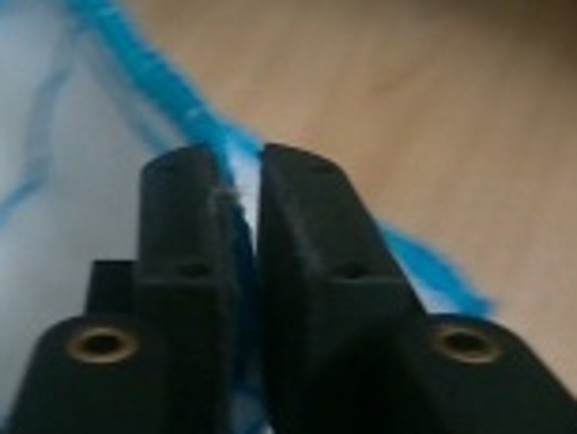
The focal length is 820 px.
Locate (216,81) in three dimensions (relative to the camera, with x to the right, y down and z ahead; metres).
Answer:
(-0.017, -0.032, 0.190)

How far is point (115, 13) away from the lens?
16.5cm

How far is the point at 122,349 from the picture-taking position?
0.233ft

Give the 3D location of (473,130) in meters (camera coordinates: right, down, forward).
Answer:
(0.044, -0.021, 0.208)

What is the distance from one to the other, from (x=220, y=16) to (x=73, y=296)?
87mm

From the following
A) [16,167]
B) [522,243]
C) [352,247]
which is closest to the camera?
[352,247]

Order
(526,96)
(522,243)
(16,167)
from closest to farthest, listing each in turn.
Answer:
(16,167) < (522,243) < (526,96)

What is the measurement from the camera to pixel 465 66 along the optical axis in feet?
0.718

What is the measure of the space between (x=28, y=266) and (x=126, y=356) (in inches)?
3.43

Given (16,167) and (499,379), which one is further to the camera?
(16,167)

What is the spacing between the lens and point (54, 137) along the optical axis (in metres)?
0.161

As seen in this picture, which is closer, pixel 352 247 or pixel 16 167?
pixel 352 247

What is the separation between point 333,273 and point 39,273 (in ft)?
0.282

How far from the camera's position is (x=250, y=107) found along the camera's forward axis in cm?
18.9

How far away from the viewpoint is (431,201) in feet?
0.630

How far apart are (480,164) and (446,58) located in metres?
0.032

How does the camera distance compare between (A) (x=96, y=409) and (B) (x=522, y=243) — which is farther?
(B) (x=522, y=243)

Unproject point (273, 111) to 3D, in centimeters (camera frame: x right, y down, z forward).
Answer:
(-0.4, -2.5, 19.1)

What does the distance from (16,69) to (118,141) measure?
2.8 centimetres

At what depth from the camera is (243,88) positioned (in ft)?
0.628

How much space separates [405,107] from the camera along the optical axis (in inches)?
8.05

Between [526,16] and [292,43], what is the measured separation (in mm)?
73

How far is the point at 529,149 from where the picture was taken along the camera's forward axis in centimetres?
21.0
